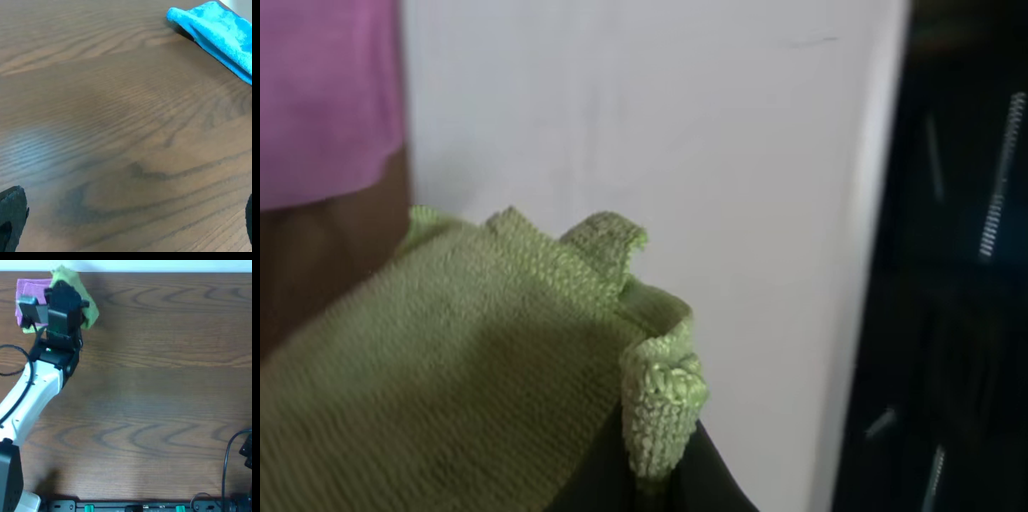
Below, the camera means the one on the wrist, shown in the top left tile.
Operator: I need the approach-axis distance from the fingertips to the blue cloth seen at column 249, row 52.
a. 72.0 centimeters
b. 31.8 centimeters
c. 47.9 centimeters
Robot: b.
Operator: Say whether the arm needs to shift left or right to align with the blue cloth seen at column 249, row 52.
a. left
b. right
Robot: b.
